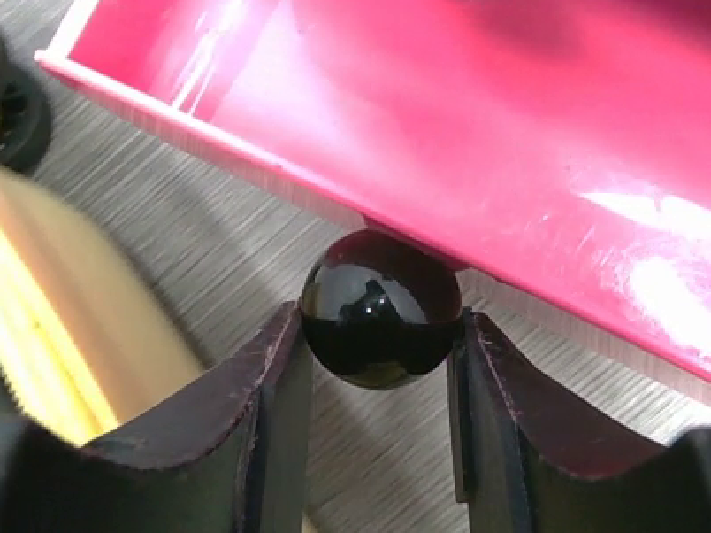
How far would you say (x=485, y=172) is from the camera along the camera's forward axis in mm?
157

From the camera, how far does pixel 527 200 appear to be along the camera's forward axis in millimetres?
155

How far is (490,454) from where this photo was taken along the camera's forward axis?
0.347 feet

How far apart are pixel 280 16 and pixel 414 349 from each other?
0.090 m

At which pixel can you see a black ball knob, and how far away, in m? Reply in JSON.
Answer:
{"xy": [381, 305], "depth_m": 0.130}

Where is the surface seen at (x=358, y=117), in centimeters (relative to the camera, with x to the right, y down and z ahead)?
(0.1, -3.6, 16.5)

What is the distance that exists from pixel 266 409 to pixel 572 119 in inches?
3.93

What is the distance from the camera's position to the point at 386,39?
6.44 inches

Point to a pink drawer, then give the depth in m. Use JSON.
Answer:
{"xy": [542, 144], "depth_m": 0.155}

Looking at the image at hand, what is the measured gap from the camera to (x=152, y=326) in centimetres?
19.1

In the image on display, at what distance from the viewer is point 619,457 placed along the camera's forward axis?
0.240ft

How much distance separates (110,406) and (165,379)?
0.128ft

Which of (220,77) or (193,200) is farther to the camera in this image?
(193,200)

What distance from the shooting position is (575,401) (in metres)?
0.095

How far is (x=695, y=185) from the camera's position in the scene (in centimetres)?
14.8

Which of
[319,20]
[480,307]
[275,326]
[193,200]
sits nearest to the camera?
[275,326]

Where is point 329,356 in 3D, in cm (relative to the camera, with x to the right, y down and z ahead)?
(-0.5, 1.7, 13.6)

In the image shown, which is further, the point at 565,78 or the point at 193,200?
the point at 193,200

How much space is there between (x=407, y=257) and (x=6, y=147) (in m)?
0.188
